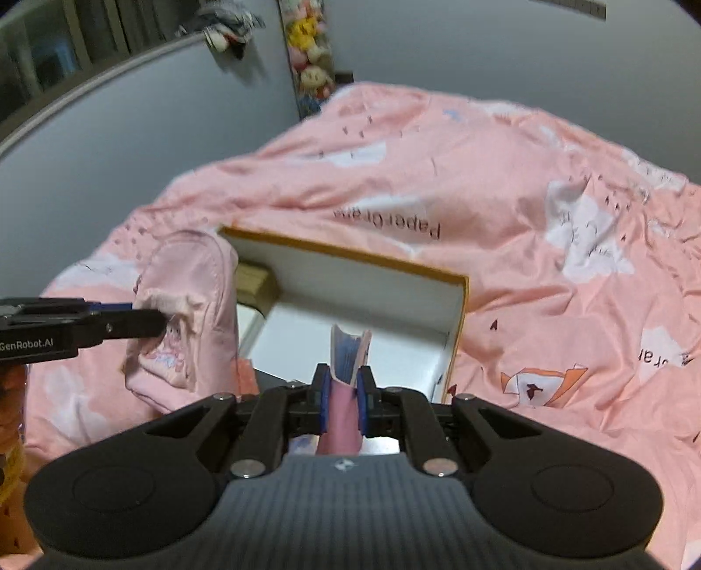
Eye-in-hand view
For this image, is the point at (x=126, y=170) less than 510 millimetres away from the camera? Answer: no
Which one is closer to the lens, the point at (x=200, y=187) or the point at (x=104, y=140), in this image? Answer: the point at (x=200, y=187)
For this image, determine the depth of the point at (x=522, y=245). Answer: ~400 millimetres
How much distance separates the camera from the point at (x=391, y=142)? Answer: ~583 millimetres
From where this photo was taken, how far away is the point at (x=473, y=418)? Answer: ~76 millimetres
